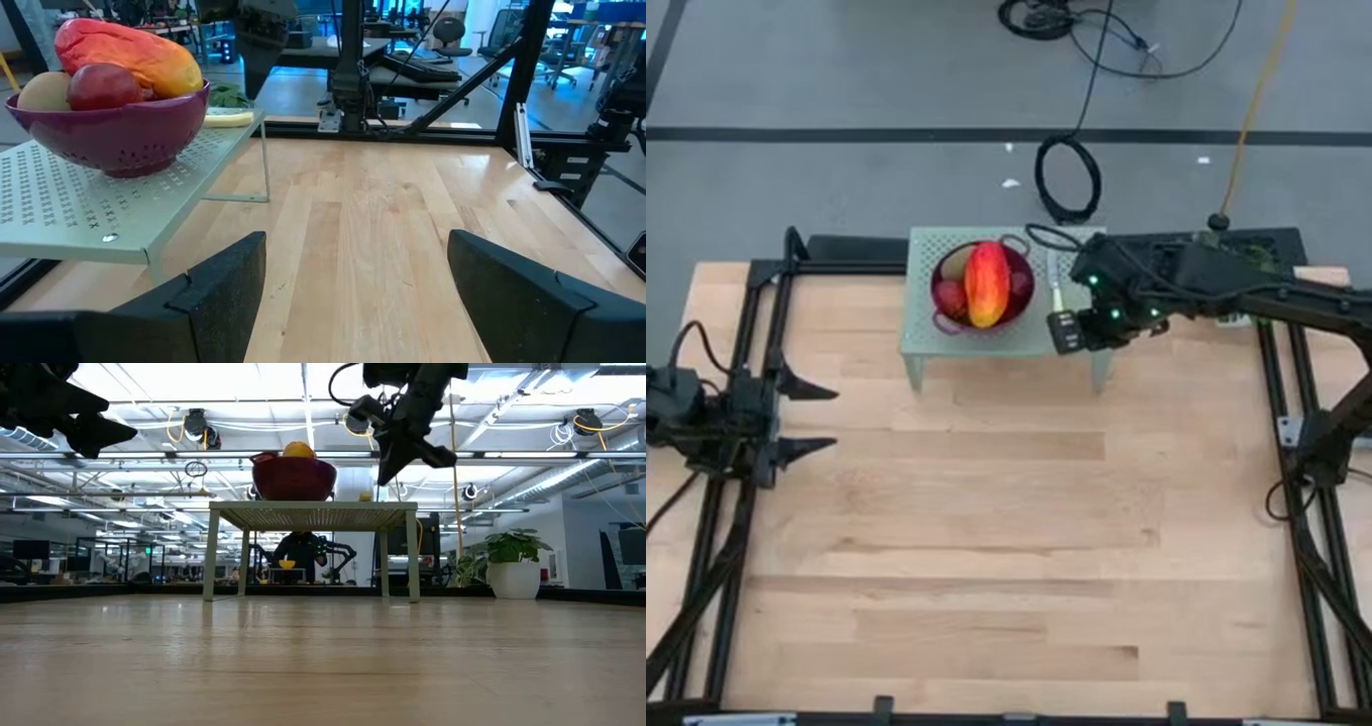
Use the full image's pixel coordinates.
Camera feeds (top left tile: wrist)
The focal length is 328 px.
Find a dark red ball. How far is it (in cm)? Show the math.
Position in the image: (102, 85)
Edges: (103, 64), (106, 108)
Apparent span = sqrt((106 - 103)^2 + (108 - 64)^2) = 44 px
Actual span: about 3.1 cm
Distance from the camera = focal length * actual span / apparent span = 328 * 3.1 / 44 = 23.1 cm
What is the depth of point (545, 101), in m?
3.759
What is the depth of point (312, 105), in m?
3.289
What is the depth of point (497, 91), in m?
3.852
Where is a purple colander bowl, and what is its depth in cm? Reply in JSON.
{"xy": [122, 142], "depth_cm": 23.3}
